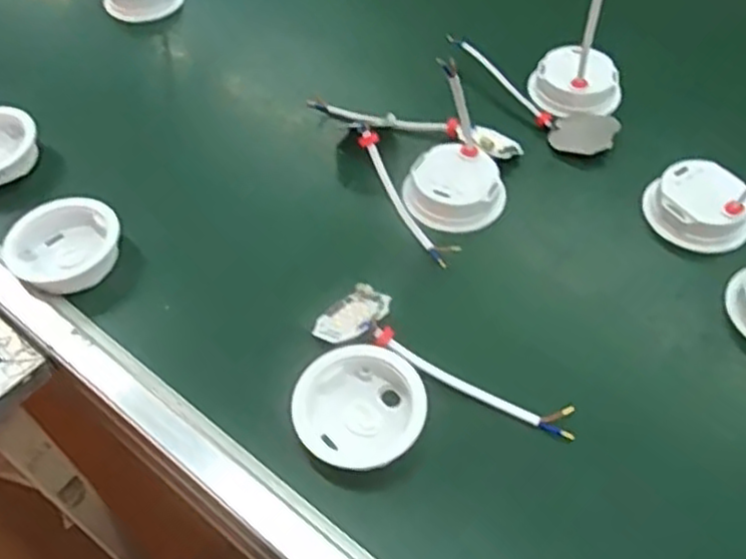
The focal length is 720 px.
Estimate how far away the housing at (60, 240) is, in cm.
48.3
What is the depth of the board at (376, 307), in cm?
42.0
